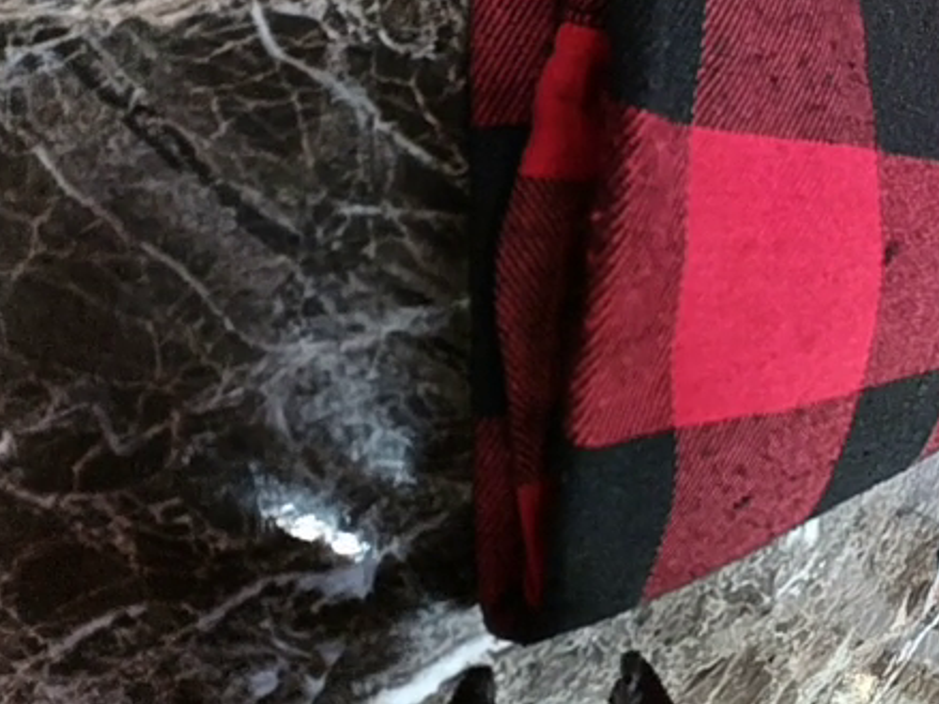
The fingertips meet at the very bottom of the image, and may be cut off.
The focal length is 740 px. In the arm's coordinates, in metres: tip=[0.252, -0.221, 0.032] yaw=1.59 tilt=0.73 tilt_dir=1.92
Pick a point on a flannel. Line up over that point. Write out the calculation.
Flannel: at (781, 22)
Going straight down, the gripper lands at: (474, 629)
Offset right in the picture ≈ 0.035 m
Offset up in the picture ≈ 0.090 m
Picture right, in the arm's axes = (cos(yaw), sin(yaw)) = (cos(1.59), sin(1.59)) = (-0.019, 1.000)
Picture up, in the arm's axes = (-sin(yaw), cos(yaw)) = (-1.000, -0.019)
Move = offset right × picture right + offset up × picture up = 0.035 × (-0.019, 1.000) + 0.090 × (-1.000, -0.019) = (-0.091, 0.033) m
New position = tip + move = (0.252, -0.221) + (-0.091, 0.033) = (0.161, -0.188) m
Distance to move = √((-0.091)² + 0.033²) = 0.097 m
Lined up already (within 0.02 m)? 0.097 ≥ 0.02, so no
